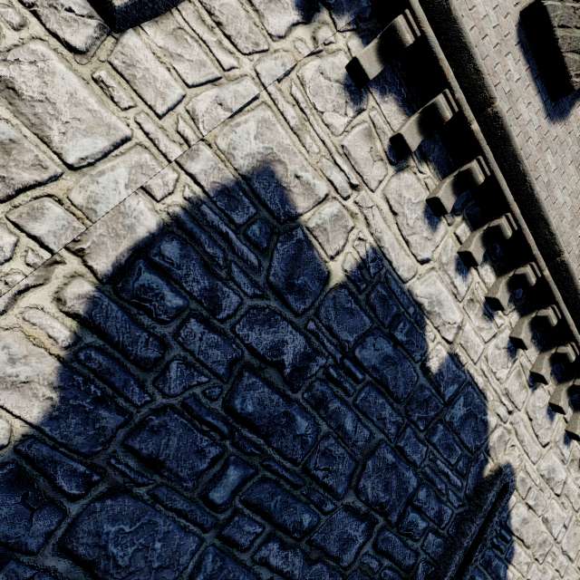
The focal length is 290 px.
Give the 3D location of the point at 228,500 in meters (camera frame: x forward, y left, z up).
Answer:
(3.19, 0.67, -2.32)

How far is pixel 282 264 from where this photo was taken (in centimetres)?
331

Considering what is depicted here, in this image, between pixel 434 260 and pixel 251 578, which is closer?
pixel 251 578

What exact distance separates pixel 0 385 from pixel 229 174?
271cm

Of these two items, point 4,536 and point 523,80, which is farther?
point 523,80

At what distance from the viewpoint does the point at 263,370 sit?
10.8 feet

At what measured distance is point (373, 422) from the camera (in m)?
3.97

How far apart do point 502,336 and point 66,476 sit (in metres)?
6.25

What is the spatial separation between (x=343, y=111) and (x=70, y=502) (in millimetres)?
4933

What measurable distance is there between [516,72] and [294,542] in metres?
6.88

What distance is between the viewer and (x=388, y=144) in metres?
3.83

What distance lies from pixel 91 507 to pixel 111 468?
1.22 ft

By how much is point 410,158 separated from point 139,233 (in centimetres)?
358

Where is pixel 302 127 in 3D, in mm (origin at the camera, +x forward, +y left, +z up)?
(3320, -140, 1862)

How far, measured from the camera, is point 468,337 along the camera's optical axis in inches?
184

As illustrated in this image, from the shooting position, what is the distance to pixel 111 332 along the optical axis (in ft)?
8.71

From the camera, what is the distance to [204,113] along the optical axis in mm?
2855

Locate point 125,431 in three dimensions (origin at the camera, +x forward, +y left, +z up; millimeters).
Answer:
(2746, 1558, -1343)

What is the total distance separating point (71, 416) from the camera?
2.57 m

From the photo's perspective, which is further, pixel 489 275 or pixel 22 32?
pixel 489 275

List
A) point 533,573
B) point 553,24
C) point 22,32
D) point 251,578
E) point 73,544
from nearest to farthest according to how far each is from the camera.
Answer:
point 22,32
point 73,544
point 251,578
point 553,24
point 533,573

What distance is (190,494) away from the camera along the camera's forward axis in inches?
119

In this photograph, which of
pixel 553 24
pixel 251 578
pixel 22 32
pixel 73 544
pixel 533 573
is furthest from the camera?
pixel 533 573
